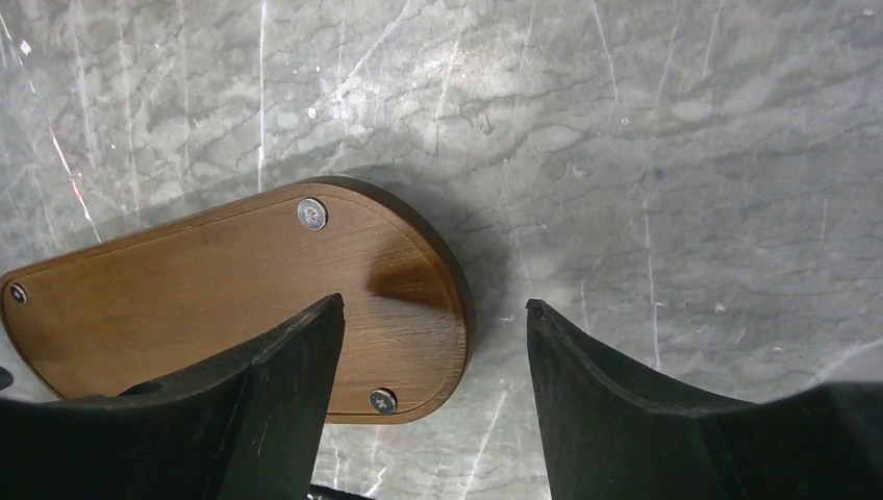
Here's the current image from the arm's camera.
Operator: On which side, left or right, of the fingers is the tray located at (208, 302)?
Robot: left
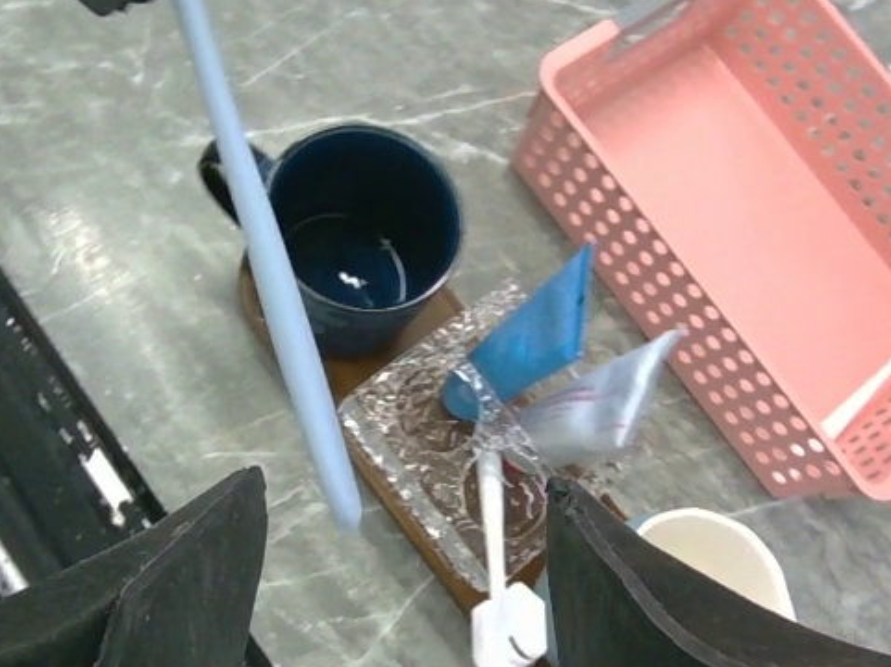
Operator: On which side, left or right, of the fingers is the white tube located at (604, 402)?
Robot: right
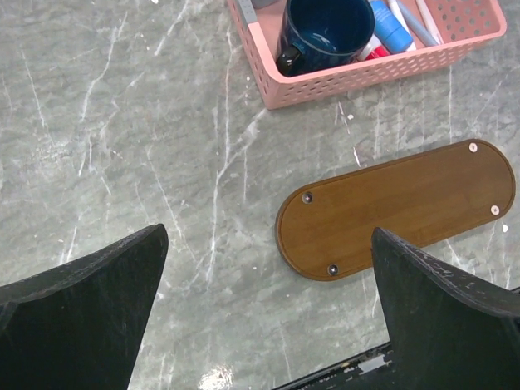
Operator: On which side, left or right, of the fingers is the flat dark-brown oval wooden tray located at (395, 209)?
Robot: right
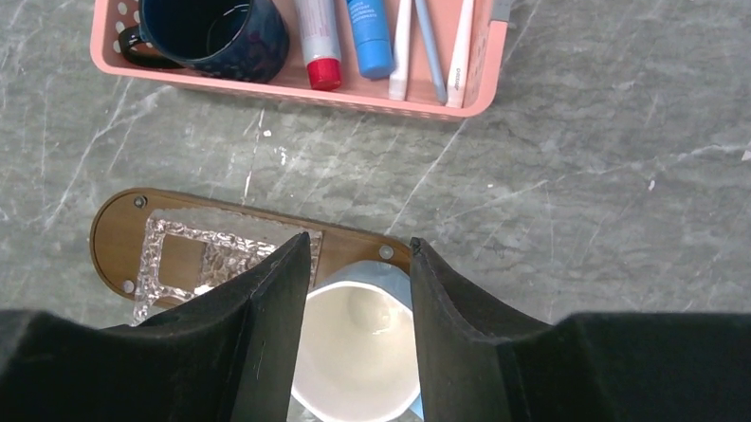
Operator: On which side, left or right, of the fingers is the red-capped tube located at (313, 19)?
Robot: left
